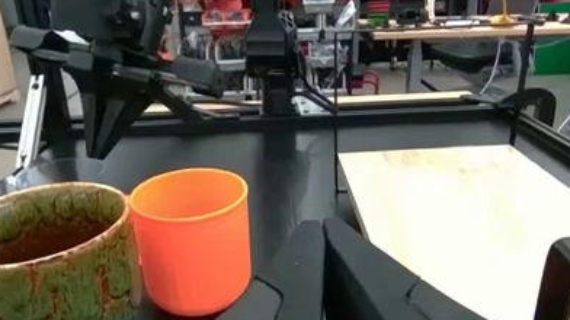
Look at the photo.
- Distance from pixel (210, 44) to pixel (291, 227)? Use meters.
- about 2.084 m
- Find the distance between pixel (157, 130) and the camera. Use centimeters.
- about 76.2 cm
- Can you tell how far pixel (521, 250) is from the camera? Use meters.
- about 0.348 m
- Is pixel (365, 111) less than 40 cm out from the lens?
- no
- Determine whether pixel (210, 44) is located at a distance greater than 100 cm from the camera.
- yes
